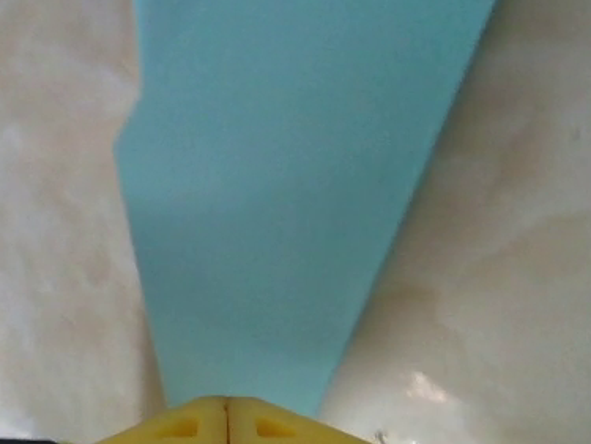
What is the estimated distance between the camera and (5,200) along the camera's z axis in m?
0.16

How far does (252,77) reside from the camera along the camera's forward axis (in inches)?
4.08

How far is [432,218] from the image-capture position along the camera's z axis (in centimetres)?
9.5

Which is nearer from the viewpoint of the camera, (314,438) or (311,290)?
(314,438)

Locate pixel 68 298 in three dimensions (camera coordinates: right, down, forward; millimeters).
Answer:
(-58, 20, 155)

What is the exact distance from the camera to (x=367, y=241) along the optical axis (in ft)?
0.33

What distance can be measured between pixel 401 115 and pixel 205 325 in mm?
60

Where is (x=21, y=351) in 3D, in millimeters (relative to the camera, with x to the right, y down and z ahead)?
(-81, 39, 176)

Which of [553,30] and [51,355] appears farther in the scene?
[51,355]

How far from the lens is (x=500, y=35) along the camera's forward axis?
3.26 inches

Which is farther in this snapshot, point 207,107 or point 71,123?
point 71,123

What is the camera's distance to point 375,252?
10.1 cm

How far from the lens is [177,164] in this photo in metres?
0.12

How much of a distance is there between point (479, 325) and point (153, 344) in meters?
0.07

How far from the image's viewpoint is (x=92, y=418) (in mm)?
162

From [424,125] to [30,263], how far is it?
4.62 inches

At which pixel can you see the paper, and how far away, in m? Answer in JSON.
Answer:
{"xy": [323, 95], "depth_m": 0.097}
